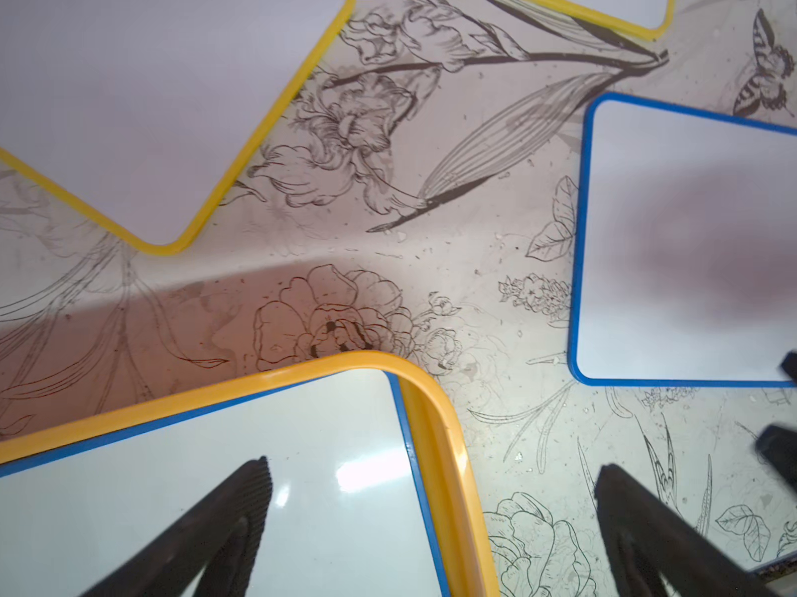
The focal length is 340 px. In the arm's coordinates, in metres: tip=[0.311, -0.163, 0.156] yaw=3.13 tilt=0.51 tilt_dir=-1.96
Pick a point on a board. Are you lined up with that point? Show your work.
Board: at (129, 100)
Going straight down, the gripper lands at: (392, 369)
Offset right in the picture ≈ -0.154 m
Offset up in the picture ≈ 0.156 m
Picture right, in the arm's axes = (cos(yaw), sin(yaw)) = (cos(3.13), sin(3.13)) = (-1.000, 0.012)
Picture up, in the arm's axes = (-sin(yaw), cos(yaw)) = (-0.012, -1.000)
Move = offset right * picture right + offset up * picture up = -0.154 * (-1.000, 0.012) + 0.156 * (-0.012, -1.000) = (0.152, -0.158) m
Target = tip + move = (0.311, -0.163) + (0.152, -0.158) = (0.463, -0.321) m
Distance to move = sqrt(0.152^2 + (-0.158)^2) = 0.219 m
Lined up (within 0.02 m)? 0.219 >= 0.02, so no
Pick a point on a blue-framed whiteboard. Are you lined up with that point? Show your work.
Blue-framed whiteboard: at (720, 268)
Going straight down, the gripper lands at: (392, 369)
Offset right in the picture ≈ 0.280 m
Offset up in the picture ≈ 0.070 m
Picture right, in the arm's axes = (cos(yaw), sin(yaw)) = (cos(3.13), sin(3.13)) = (-1.000, 0.012)
Picture up, in the arm's axes = (-sin(yaw), cos(yaw)) = (-0.012, -1.000)
Move = offset right * picture right + offset up * picture up = 0.280 * (-1.000, 0.012) + 0.070 * (-0.012, -1.000) = (-0.281, -0.067) m
Target = tip + move = (0.311, -0.163) + (-0.281, -0.067) = (0.030, -0.230) m
Distance to move = sqrt((-0.281)^2 + (-0.067)^2) = 0.289 m
Lined up (within 0.02 m)? 0.289 >= 0.02, so no
